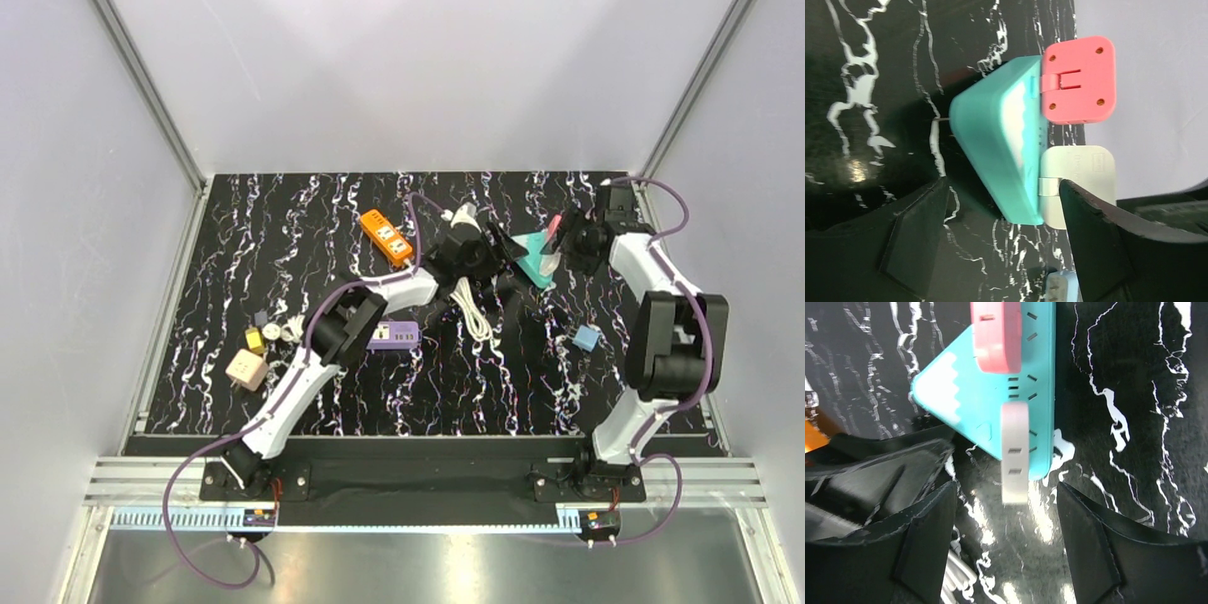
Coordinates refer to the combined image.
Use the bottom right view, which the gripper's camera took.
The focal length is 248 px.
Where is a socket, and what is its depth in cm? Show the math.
Position in the image: (988, 390)
Edge pixels: (912, 389), (1053, 391)
Size in pixels = sqrt((1053 - 912)^2 + (391 - 389)^2) = 141 px
Physical size ≈ 11.8 cm
Distance = focal length * physical size / size in pixels = 248 * 11.8 / 141 = 20.8 cm
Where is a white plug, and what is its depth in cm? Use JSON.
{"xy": [1015, 453], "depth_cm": 14.9}
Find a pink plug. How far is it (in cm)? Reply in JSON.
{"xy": [997, 337], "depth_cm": 12.7}
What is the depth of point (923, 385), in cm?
20.5
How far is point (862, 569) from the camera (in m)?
0.054
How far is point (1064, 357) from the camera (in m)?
0.200
